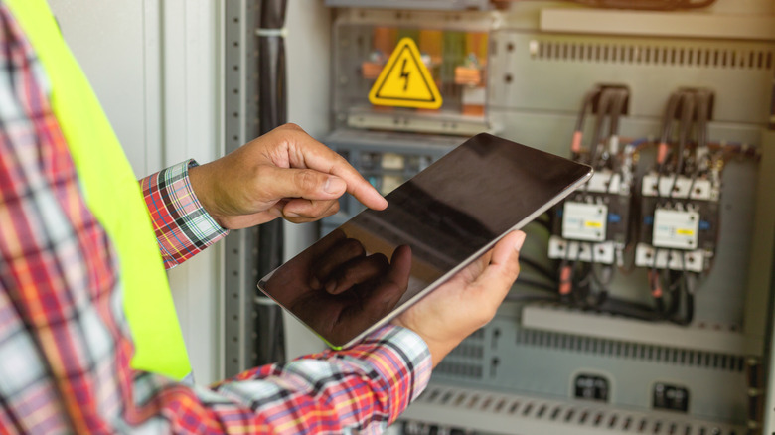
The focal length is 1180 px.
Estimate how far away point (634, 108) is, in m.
1.263
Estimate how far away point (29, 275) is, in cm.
61.5
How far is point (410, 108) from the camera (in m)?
1.290
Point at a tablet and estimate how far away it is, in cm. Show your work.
Position in the image: (419, 237)
Edge pixels: (291, 312), (559, 157)
Size in pixels = √((559 − 291)² + (312 − 157)²) = 310 px
Actual size ≈ 22.5 cm
Distance from the camera = focal length × actual size / size in pixels = 1180 × 22.5 / 310 = 85.6 cm
